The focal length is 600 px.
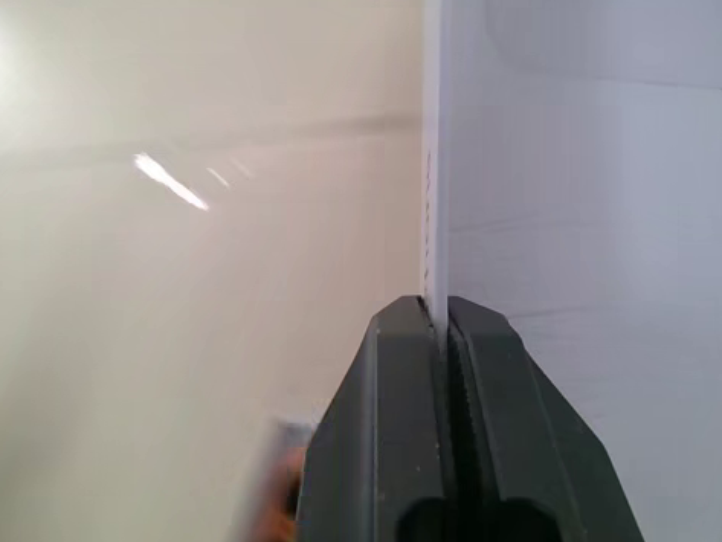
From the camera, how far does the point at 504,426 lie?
0.210 ft

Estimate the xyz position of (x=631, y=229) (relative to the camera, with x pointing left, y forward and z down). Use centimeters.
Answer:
(-5.6, 12.4, -0.9)

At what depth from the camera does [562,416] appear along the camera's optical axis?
0.215 feet

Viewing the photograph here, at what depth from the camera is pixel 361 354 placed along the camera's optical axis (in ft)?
0.250

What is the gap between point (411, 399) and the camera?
66 millimetres

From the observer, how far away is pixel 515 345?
0.243ft

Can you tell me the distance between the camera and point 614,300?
12.0 cm

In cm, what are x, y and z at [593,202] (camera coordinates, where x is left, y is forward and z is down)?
(-4.8, 12.4, -1.4)

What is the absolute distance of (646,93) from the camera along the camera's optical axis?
0.134 meters

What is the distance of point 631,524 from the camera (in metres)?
0.058

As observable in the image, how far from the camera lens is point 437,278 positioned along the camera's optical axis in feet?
0.289
